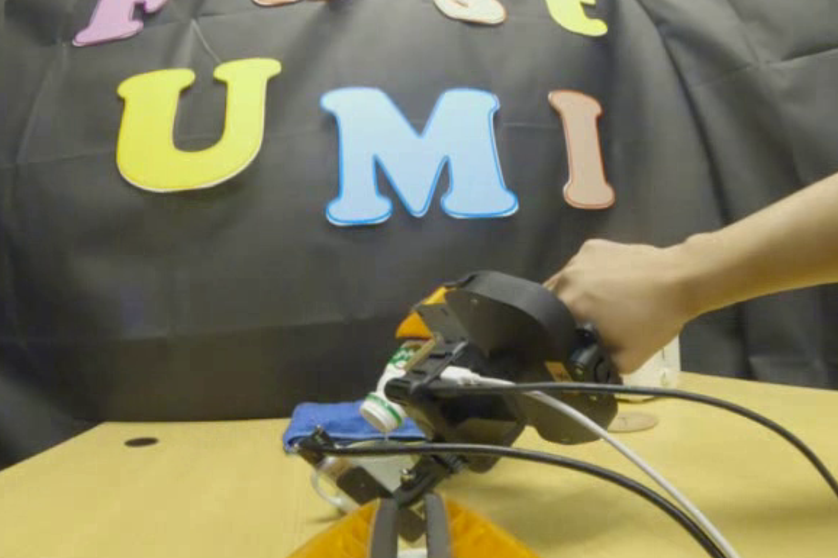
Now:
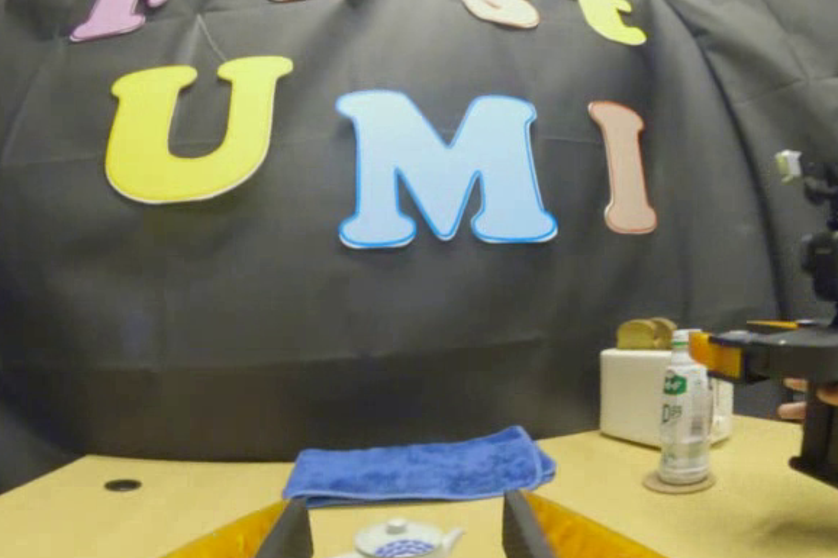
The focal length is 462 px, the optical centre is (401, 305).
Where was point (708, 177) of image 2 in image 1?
[663, 156]
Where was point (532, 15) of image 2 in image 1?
[499, 11]
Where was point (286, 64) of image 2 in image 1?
[275, 65]
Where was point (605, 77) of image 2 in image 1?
[566, 67]
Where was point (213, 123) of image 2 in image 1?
[212, 120]
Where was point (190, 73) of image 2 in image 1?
[189, 75]
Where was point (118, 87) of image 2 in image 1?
[123, 89]
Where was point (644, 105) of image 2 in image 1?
[603, 91]
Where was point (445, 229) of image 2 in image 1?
[418, 207]
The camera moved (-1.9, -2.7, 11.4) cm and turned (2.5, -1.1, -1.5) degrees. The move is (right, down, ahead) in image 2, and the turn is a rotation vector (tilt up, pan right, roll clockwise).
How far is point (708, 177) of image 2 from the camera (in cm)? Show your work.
Match in image 1: (663, 156)
Lens distortion: too large to triangulate
Depth by eye ≈ 84.0 cm
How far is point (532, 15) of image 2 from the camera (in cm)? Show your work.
Match in image 1: (499, 11)
Lens distortion: too large to triangulate
Depth by eye ≈ 88.9 cm
